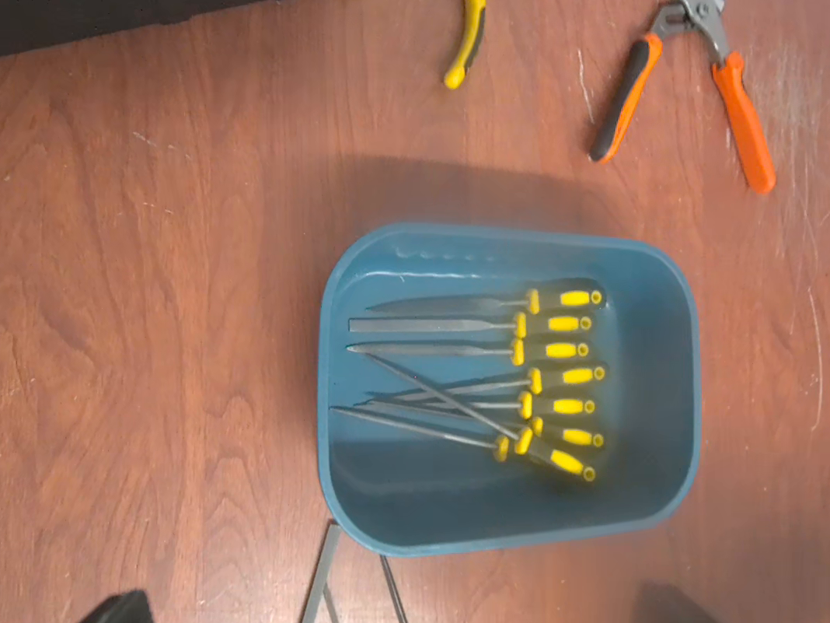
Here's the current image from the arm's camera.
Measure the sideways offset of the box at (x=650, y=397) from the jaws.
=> 17.6 centimeters to the right
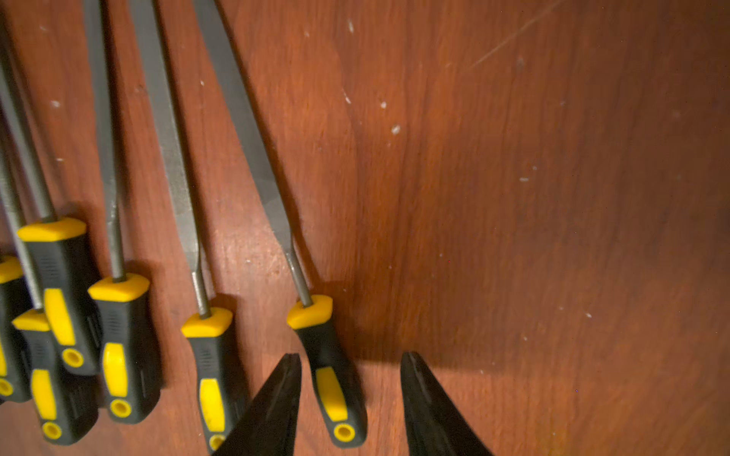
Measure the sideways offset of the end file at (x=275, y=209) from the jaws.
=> 2.8 centimeters to the left
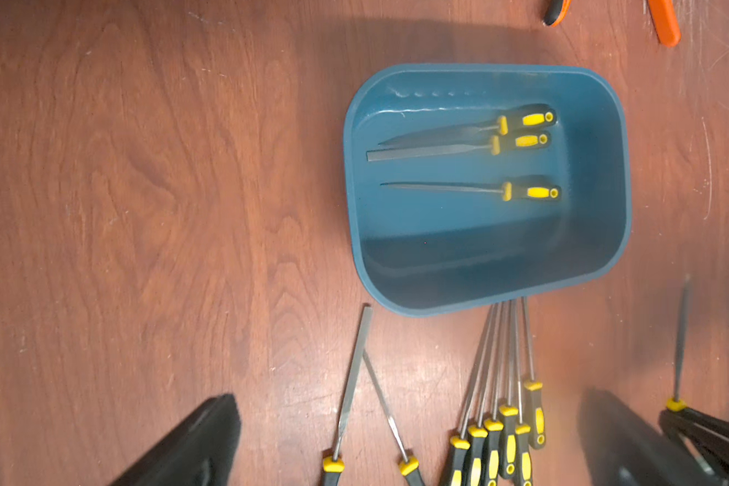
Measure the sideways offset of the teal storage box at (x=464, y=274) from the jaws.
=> 4.6 centimeters to the right
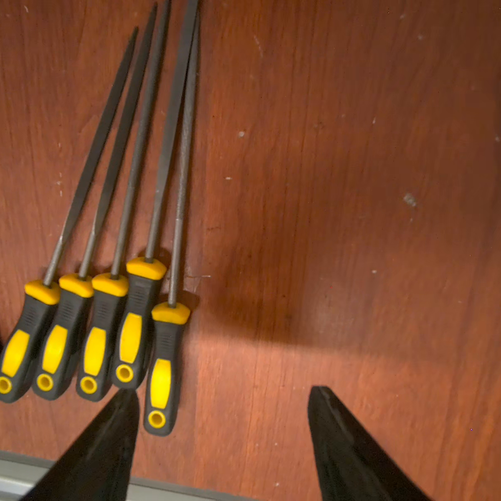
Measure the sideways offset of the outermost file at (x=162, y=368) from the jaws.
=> 3.2 centimeters to the left
